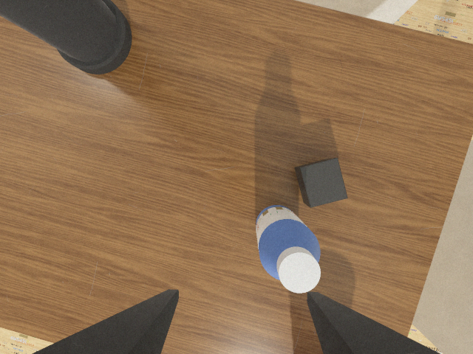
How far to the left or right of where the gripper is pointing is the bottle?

Approximately 0.035 metres to the right.

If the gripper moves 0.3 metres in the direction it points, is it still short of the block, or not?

No.

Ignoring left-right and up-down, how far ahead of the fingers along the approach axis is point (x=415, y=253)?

0.189 metres or so.

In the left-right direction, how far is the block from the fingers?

0.087 metres to the right.

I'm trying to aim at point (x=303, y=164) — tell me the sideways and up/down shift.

Roughly 0.076 metres to the right and 0.060 metres up.

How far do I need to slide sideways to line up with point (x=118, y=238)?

Probably 0.163 metres to the left.

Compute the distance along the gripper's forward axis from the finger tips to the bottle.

About 0.066 metres along the axis.

